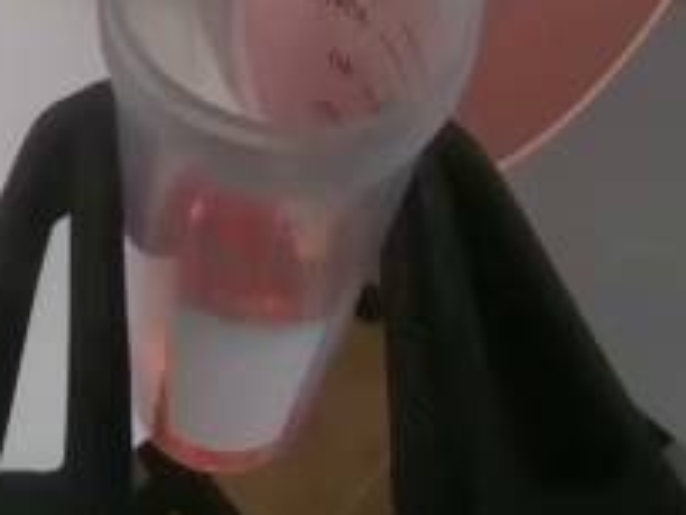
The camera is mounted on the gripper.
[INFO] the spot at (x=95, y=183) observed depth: 4.3 inches
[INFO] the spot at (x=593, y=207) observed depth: 24.8 inches
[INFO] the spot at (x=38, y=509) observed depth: 3.1 inches
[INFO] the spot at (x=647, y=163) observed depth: 22.1 inches
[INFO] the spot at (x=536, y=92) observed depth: 11.5 inches
